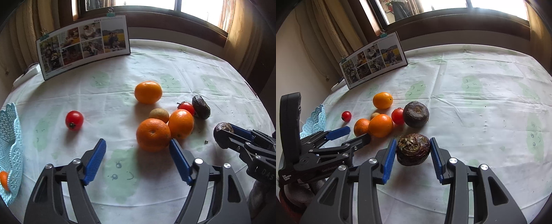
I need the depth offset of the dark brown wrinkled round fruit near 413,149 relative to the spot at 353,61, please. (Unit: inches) -9.9 inches
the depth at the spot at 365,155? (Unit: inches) 6.2 inches
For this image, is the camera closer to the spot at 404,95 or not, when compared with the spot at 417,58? yes
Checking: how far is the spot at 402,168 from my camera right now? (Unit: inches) 5.0 inches
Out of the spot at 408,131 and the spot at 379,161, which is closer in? the spot at 379,161
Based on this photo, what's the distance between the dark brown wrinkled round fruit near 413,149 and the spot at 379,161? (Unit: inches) 1.5 inches
